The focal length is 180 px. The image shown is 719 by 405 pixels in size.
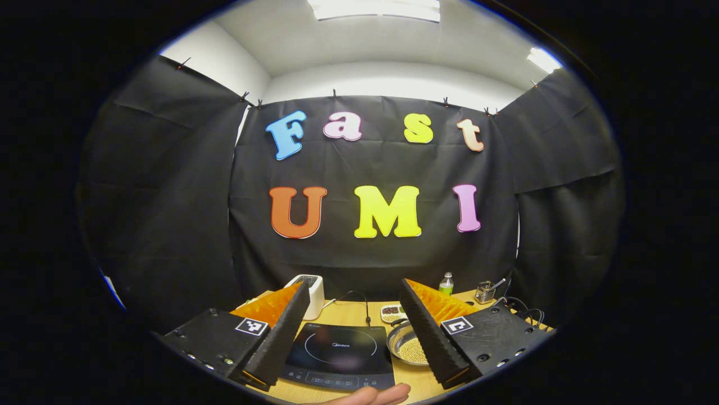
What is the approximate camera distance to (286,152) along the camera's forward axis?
2.988 ft

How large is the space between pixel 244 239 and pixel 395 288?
0.837m

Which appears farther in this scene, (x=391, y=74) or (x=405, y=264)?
(x=391, y=74)

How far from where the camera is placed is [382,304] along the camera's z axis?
0.688m

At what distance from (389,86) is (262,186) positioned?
1.210m

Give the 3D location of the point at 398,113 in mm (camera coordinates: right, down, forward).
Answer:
(253, -640, 952)

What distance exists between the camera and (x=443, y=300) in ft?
0.315

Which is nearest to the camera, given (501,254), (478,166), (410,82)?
(501,254)

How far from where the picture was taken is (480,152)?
87.6 centimetres

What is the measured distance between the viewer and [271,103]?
3.051 feet

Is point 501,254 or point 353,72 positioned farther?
point 353,72

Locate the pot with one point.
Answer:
[400, 337]

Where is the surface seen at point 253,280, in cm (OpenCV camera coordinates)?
(-56.9, 46.9, 78.7)

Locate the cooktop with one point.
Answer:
(337, 348)

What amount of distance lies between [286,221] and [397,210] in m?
0.565

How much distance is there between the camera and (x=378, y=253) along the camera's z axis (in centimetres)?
84.9

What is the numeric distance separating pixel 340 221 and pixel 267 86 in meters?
1.590

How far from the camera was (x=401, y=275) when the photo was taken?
2.697ft

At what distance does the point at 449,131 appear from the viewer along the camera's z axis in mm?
936
